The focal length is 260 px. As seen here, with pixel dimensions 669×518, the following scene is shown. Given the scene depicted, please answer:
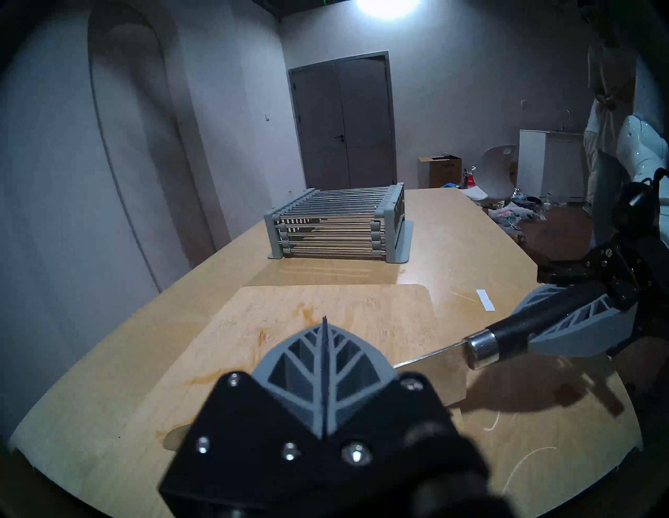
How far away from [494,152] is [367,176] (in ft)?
8.52

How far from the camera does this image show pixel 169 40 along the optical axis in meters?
1.46

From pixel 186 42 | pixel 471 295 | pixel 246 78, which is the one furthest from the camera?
pixel 246 78

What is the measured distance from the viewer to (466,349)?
135 millimetres

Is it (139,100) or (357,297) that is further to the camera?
(139,100)

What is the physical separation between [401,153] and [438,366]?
14.035 feet

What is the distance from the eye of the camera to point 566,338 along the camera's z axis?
0.12 meters

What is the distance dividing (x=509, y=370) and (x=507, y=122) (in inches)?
179.57

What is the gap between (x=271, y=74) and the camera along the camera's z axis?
3.30 metres

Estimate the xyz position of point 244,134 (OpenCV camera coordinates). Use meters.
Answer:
(-0.795, -1.159, 2.303)

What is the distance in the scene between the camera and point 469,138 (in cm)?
359.0

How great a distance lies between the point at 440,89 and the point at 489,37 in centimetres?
109.8

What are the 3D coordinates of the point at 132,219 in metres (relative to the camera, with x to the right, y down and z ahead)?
(-1.200, -0.231, 1.418)

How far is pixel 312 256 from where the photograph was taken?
47.0 cm

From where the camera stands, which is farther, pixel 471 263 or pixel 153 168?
pixel 153 168

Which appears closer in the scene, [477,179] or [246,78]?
[477,179]

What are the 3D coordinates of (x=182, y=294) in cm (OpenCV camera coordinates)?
(-24.2, 6.2, 40.2)

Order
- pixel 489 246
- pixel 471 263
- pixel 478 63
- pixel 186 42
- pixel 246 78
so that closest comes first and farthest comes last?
pixel 471 263
pixel 489 246
pixel 186 42
pixel 246 78
pixel 478 63

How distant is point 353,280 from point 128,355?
315 millimetres

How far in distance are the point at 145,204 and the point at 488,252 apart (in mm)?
1848

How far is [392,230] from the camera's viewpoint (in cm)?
38.5

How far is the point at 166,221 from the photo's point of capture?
167.9cm

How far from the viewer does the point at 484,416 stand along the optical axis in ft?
0.55
